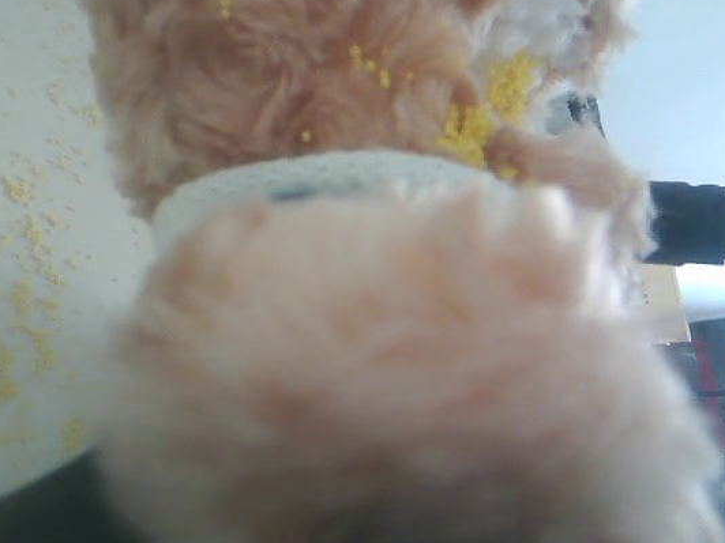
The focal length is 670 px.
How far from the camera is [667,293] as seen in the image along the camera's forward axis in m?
1.317

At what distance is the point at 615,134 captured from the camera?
3.229 feet

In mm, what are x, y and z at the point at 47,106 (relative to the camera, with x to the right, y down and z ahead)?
(-123, -64, 257)

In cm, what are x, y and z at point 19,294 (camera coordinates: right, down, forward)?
(-12.0, 0.8, 23.5)

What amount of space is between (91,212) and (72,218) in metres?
0.010

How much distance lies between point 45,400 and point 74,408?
0.012 metres

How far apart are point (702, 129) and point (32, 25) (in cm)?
97.4

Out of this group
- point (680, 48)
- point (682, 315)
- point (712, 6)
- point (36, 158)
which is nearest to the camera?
point (36, 158)

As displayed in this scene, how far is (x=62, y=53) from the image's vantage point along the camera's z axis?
0.268 m

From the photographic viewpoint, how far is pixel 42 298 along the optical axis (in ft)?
0.798

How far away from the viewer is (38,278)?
0.243 meters

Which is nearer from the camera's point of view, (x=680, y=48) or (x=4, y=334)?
(x=4, y=334)

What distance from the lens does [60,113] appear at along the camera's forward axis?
263mm

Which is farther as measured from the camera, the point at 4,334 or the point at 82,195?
the point at 82,195

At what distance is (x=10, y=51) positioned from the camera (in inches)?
9.68

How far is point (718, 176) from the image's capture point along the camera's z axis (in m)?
1.173

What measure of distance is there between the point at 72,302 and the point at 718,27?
2.520 ft

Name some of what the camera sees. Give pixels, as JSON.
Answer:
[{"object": "teddy bear", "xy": [322, 89]}]
